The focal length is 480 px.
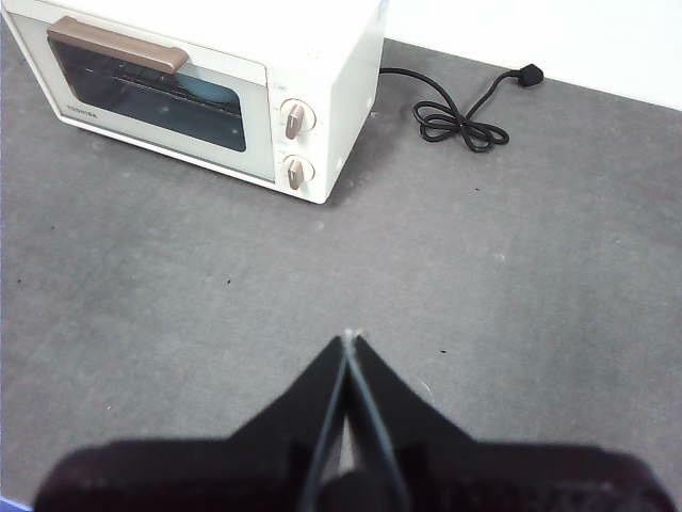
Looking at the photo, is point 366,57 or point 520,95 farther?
point 520,95

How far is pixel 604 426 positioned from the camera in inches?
19.30

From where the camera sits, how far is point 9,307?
1.622ft

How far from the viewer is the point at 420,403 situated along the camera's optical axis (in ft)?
0.301

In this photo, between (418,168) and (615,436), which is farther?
(418,168)

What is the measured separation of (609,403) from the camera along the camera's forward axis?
50.4 centimetres

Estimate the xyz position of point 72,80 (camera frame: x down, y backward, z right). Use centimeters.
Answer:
(-19.6, -54.5, -31.2)

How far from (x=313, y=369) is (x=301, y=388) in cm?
1.0

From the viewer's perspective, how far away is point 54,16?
0.470 m

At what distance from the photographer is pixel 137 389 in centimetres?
46.3

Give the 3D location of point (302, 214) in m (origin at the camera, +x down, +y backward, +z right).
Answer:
(-0.049, -0.599, -0.059)

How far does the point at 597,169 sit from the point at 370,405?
71.9 centimetres

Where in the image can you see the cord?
[460, 118]

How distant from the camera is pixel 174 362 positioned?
48.1 cm

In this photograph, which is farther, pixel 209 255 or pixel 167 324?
pixel 209 255

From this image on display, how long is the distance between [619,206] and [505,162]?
163 mm

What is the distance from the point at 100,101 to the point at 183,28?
18.5cm

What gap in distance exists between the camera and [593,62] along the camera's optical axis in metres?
0.772

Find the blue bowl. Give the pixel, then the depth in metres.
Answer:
(207, 86), 0.486 metres
